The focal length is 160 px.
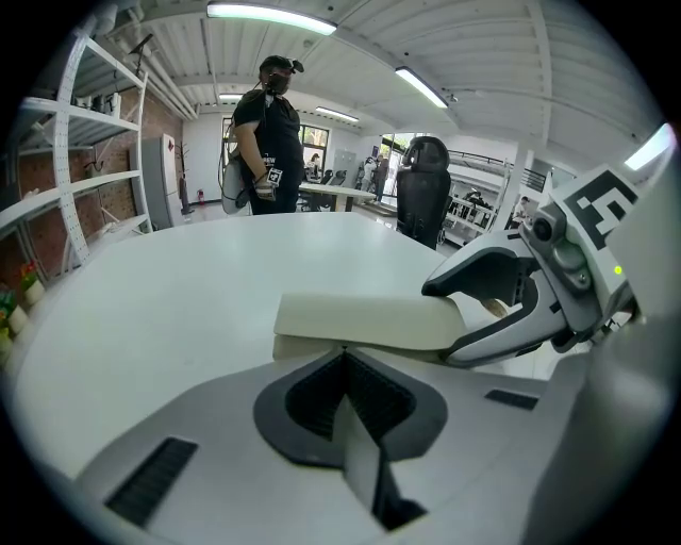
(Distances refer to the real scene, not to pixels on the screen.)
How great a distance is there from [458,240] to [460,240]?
2.12 inches

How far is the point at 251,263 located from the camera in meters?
0.217

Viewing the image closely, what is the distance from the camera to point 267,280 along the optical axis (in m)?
0.190

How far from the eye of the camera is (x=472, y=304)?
0.200 meters

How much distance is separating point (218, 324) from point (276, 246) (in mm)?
175

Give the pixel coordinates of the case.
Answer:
(372, 320)

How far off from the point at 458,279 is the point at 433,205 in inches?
26.07

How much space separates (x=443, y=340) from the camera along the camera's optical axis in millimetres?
106

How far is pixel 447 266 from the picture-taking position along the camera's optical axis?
0.462 ft

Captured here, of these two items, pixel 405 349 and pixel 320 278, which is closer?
pixel 405 349

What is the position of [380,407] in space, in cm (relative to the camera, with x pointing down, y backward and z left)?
(7.7, -7.3, -2.1)

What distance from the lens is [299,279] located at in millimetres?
202

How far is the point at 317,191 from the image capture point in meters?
1.493

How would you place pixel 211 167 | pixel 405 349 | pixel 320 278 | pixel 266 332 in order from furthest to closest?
pixel 211 167 > pixel 320 278 > pixel 266 332 > pixel 405 349

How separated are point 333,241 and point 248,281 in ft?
0.623

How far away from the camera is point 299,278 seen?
0.670 feet

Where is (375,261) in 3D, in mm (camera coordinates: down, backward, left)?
(-16, -275, -57)

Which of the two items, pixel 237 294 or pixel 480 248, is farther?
pixel 237 294
